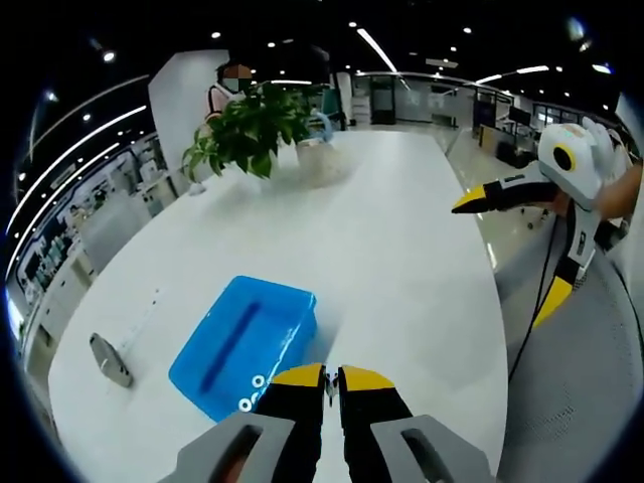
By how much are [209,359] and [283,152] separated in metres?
1.08

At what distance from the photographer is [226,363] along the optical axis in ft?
0.73

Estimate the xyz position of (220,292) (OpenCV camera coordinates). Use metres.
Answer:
(-0.188, 0.053, 0.318)

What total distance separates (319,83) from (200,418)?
19.925ft

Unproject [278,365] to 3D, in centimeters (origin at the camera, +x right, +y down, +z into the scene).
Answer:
(-5.1, 9.7, 17.4)

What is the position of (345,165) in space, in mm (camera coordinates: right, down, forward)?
(44, -339, 701)

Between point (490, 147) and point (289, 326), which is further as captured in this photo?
point (490, 147)

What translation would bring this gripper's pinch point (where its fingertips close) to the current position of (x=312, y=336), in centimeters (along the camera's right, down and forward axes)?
(-2.8, 3.2, 12.7)

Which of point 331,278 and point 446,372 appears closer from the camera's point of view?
point 446,372

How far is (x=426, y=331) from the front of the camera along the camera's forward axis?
23.1cm

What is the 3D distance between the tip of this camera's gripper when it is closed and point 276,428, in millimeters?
70

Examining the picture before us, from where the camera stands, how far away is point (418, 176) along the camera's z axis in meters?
0.58

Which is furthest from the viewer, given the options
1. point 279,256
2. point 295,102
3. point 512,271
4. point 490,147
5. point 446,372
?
point 490,147

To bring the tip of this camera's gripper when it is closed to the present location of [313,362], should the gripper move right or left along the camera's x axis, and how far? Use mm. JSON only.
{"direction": "left", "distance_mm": 26}

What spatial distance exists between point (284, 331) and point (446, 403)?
8.29 inches

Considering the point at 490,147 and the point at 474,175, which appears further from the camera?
the point at 490,147

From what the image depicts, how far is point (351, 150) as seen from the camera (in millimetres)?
869

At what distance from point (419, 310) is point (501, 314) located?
129 millimetres

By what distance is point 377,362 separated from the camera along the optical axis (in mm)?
213

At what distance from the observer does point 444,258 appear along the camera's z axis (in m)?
0.32

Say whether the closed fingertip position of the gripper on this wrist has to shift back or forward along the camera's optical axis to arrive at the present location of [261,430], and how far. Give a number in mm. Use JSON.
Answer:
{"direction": "back", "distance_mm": 68}

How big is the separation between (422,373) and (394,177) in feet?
1.78

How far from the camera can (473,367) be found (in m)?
0.18

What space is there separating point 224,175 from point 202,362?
942 millimetres

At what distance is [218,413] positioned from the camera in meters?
0.15

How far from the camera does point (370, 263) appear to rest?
329 mm

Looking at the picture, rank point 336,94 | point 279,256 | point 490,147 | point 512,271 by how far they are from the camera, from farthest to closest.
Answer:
point 490,147, point 336,94, point 279,256, point 512,271
